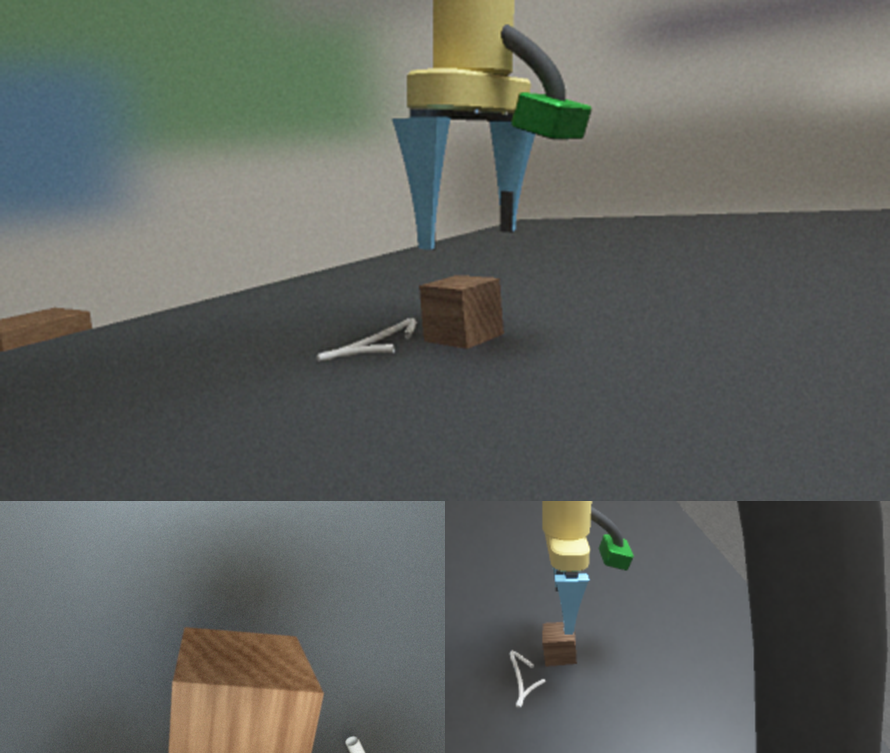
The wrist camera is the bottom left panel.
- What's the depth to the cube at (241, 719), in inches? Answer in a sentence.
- Measured from the camera, the cube at (241, 719) is 4.7 inches away.
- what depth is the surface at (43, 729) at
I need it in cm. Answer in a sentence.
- Looking through the camera, the surface at (43, 729) is about 17.2 centimeters away.
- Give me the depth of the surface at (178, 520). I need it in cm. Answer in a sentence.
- The distance between the lens and the surface at (178, 520) is 14.2 centimeters.
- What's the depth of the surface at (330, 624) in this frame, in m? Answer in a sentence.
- The distance from the camera to the surface at (330, 624) is 0.156 meters.
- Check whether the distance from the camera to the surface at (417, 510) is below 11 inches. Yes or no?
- Yes.
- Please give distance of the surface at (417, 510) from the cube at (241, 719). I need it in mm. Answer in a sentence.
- The Euclidean distance from the surface at (417, 510) to the cube at (241, 719) measures 96 millimeters.
